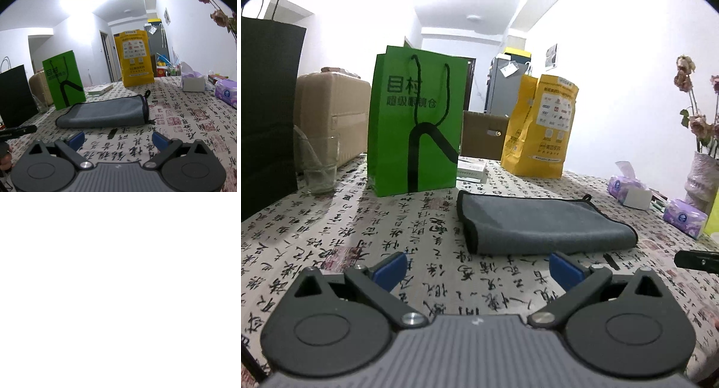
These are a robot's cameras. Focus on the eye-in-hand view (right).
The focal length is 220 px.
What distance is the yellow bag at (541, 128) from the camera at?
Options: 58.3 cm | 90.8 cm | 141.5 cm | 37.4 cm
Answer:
58.3 cm
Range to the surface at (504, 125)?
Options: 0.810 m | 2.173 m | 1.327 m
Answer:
1.327 m
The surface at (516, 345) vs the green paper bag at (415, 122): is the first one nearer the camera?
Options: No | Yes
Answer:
Yes
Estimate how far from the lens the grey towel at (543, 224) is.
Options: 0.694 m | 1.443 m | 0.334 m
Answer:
0.334 m
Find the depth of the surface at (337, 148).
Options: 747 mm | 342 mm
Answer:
342 mm
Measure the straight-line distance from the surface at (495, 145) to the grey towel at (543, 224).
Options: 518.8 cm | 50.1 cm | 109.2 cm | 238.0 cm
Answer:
109.2 cm
